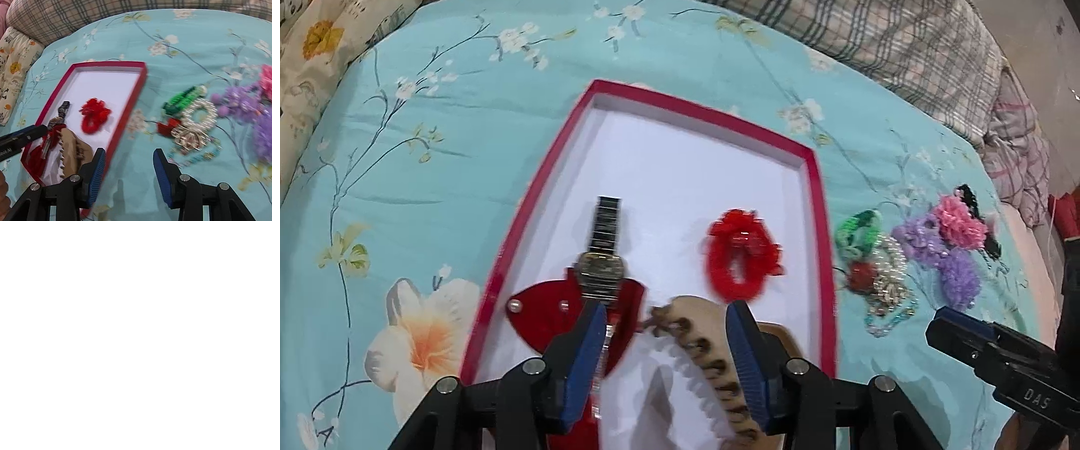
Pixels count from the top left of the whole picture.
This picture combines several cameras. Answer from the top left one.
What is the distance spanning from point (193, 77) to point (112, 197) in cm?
23.8

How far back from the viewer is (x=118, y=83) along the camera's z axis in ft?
0.904

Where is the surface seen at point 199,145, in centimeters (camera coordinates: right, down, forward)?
(8.5, 4.5, 16.9)

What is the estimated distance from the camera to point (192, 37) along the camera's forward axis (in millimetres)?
262

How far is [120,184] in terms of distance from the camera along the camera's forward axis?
6.97 inches

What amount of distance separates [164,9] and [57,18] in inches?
14.90

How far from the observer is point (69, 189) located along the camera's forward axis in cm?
6.2

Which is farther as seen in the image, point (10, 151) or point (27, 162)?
point (27, 162)

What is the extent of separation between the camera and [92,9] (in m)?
0.355

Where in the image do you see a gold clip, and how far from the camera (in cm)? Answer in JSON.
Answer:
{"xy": [189, 138], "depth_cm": 17.6}

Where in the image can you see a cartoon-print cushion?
(5, 76)

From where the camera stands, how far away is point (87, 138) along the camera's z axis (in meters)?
0.232

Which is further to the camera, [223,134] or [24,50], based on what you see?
[24,50]

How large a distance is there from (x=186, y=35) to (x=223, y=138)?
0.233 m

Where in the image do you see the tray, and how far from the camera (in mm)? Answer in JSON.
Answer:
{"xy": [136, 94], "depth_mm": 238}

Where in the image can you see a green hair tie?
[181,98]

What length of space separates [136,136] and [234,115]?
0.155m

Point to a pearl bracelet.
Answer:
(199,112)

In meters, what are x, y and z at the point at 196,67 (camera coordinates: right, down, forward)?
(0.117, -0.082, 0.238)

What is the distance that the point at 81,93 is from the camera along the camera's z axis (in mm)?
295

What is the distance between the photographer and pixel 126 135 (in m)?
0.216

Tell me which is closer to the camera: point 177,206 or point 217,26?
point 177,206
